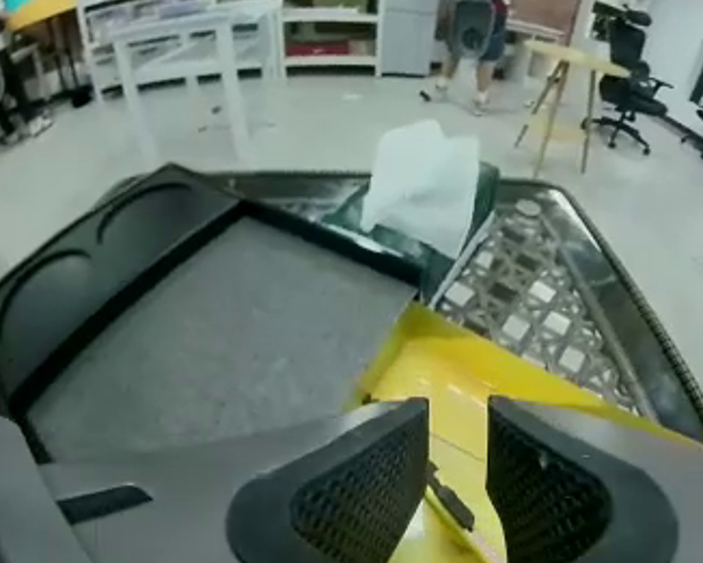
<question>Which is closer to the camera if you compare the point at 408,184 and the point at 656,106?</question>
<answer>the point at 408,184</answer>
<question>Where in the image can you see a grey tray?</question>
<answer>225,341</answer>
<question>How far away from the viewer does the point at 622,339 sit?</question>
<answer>224 mm</answer>
